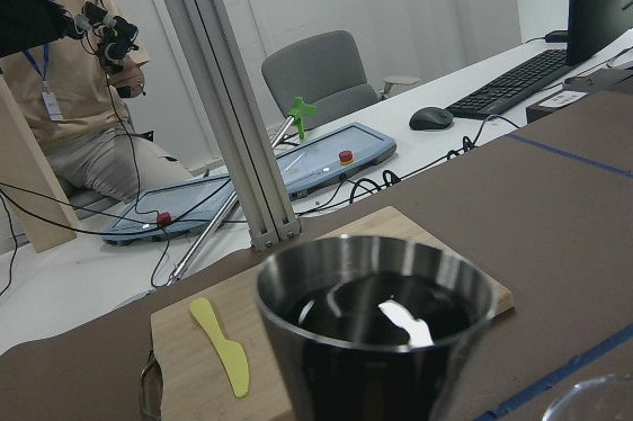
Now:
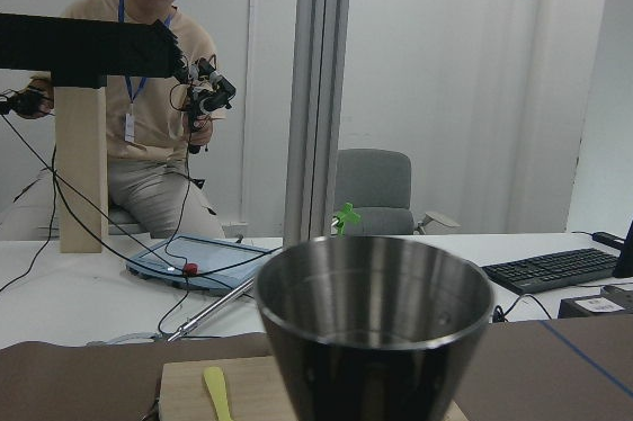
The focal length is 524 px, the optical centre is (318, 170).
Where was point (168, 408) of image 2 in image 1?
[163, 353]
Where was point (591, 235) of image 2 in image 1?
[544, 38]
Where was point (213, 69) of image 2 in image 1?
[104, 11]
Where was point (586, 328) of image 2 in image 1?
[553, 124]
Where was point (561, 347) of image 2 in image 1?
[532, 151]
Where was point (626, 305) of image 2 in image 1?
[589, 89]
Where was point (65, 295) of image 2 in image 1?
[54, 289]
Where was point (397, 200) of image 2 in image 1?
[352, 79]
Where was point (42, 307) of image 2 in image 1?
[34, 309]
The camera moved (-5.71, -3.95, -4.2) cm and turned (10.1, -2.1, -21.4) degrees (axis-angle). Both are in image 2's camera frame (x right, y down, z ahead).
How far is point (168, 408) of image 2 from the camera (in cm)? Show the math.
In image 1: (163, 353)
Lens distortion: small
Corrected for the turn = (163, 353) rotated by (-10.1, 2.1, 21.4) degrees = (97, 387)
Disparity in x = 97 − 168 = -71 px
Pixels from centre = 97 − 318 = -221 px
Depth = (focal length × move right − pixels from centre × move ahead) / disparity = (524 × (-5.71) − (-221) × (-4.2)) / (-71) = (-2992.04 − 928.2) / (-71) = -3920.24 / (-71) = 55.2 cm
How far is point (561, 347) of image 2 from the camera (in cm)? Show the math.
In image 1: (532, 151)
Lens distortion: small
Corrected for the turn = (532, 151) rotated by (-10.1, 2.1, 21.4) degrees = (534, 329)
Disparity in x = 534 − 561 = -27 px
Pixels from centre = 534 − 318 = 216 px
Depth = (focal length × move right − pixels from centre × move ahead) / disparity = (524 × (-5.71) − 216 × (-4.2)) / (-27) = (-2992.04 − (-907.2)) / (-27) = -2084.84 / (-27) = 77.2 cm
